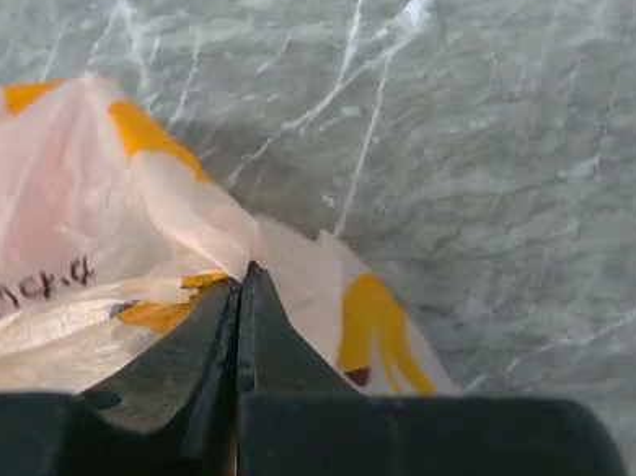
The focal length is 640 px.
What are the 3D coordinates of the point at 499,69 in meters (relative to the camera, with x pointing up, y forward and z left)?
(0.076, 0.292, -0.082)

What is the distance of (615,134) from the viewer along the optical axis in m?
0.282

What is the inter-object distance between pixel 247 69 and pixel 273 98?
2.1cm

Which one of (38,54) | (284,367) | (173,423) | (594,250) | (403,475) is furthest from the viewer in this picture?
(38,54)

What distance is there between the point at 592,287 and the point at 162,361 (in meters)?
0.236

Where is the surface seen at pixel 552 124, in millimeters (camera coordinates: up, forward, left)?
(50, 287, -102)

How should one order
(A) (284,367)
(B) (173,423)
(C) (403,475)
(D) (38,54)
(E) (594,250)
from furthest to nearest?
1. (D) (38,54)
2. (E) (594,250)
3. (A) (284,367)
4. (B) (173,423)
5. (C) (403,475)

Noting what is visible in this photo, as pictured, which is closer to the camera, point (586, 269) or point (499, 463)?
point (499, 463)

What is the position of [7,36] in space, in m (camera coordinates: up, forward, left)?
(0.114, 0.345, 0.176)

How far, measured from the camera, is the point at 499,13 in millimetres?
293

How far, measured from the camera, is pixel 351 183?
0.303m

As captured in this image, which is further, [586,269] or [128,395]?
[586,269]

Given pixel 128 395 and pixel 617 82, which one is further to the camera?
pixel 617 82

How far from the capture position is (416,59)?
29.9cm

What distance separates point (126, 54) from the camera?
0.329m

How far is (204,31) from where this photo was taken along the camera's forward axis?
0.321 meters

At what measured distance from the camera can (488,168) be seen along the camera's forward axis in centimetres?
29.1

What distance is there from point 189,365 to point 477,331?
0.724 ft

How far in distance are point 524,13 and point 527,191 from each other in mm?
81

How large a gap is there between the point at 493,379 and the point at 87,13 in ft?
0.907

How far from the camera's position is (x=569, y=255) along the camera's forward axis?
284 millimetres

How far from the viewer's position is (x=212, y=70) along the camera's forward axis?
0.319 meters

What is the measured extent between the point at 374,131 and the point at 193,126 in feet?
0.301
